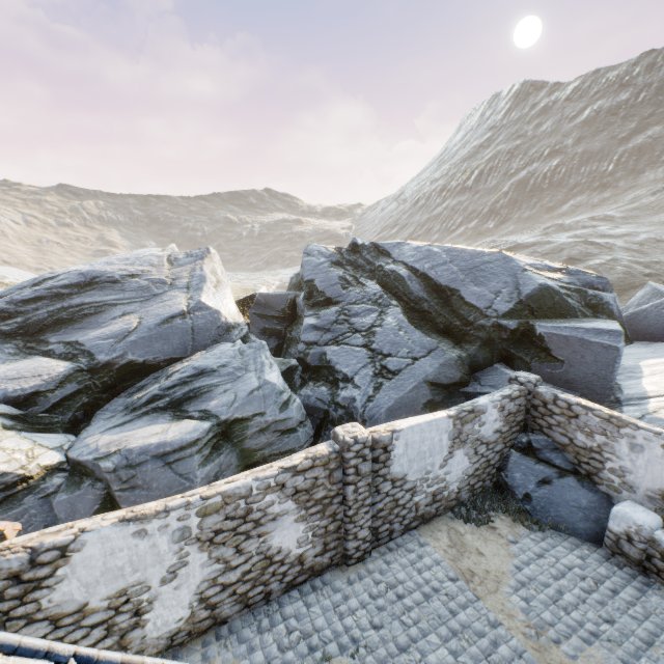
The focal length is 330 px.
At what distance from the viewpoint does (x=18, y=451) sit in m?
9.26

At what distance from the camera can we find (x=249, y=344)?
13289 millimetres

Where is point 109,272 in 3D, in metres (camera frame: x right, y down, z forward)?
(-11.26, -3.02, 16.80)

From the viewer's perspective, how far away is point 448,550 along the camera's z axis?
7973 millimetres

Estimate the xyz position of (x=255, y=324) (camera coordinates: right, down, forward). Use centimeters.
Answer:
(-433, -44, 1884)

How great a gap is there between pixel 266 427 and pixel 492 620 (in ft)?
23.0

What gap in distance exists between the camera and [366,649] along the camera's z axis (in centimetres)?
607

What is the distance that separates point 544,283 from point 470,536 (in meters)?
9.59

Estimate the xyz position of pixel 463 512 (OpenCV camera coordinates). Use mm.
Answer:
(3592, 4926, 9086)

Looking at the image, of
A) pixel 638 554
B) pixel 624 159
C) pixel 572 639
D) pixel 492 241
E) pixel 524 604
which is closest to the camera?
pixel 572 639

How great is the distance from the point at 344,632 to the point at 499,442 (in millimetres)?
6116

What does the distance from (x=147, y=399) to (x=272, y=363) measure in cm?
425

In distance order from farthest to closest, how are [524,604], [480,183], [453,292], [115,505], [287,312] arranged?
[480,183]
[287,312]
[453,292]
[115,505]
[524,604]

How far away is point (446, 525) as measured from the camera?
28.5ft

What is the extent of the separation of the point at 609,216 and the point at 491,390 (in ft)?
169

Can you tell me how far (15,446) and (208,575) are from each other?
746 centimetres

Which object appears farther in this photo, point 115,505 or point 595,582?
point 115,505

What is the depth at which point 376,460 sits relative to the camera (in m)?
7.45

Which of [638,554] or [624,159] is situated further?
[624,159]

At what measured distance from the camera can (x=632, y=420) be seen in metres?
7.82

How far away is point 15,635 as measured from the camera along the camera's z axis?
2396 mm

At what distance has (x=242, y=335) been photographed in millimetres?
15156

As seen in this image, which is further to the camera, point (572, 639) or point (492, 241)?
point (492, 241)
